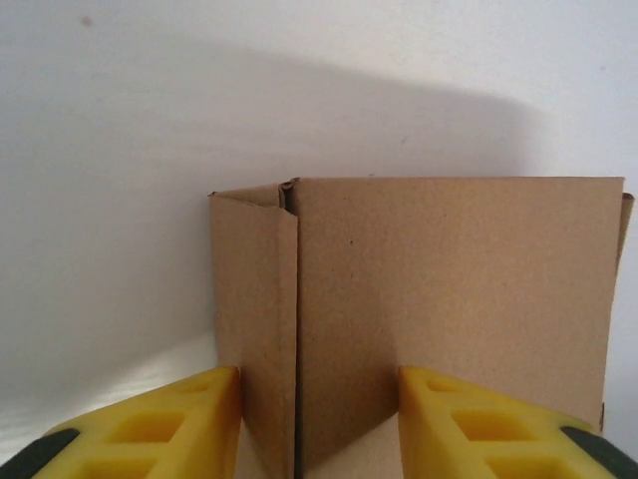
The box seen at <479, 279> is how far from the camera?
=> About 10.1cm.
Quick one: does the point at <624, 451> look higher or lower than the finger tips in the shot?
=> Lower.
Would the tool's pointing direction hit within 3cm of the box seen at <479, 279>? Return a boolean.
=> False
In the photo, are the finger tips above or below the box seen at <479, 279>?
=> Below.
